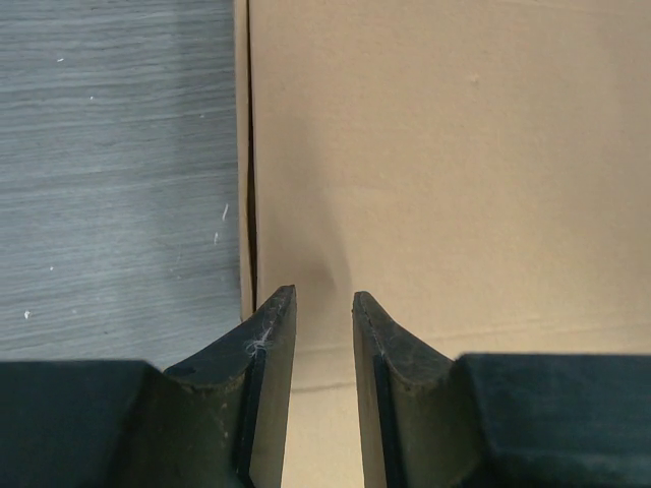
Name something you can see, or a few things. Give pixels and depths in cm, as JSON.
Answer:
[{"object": "box", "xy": [458, 153], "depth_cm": 19.8}]

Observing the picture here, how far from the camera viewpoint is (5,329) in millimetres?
241

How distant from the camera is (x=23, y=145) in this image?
214mm

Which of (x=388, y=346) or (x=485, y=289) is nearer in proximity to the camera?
(x=388, y=346)

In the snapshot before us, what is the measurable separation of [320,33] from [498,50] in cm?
9.1

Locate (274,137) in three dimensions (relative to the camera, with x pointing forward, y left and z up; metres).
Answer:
(0.183, 0.024, 0.050)

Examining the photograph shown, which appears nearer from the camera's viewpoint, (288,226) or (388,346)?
(388,346)

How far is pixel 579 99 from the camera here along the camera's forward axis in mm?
207

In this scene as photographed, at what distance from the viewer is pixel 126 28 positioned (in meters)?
0.209

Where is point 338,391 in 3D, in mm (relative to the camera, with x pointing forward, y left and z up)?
(189, -6, -69)

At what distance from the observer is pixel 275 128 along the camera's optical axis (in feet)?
0.602

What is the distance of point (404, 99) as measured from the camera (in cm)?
19.3

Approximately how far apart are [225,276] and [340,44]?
155mm

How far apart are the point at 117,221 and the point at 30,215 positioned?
0.152ft

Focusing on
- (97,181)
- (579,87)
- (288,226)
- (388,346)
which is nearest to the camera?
(388,346)

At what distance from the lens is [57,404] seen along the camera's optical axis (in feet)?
0.108

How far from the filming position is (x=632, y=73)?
210mm

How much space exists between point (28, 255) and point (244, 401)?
0.236m
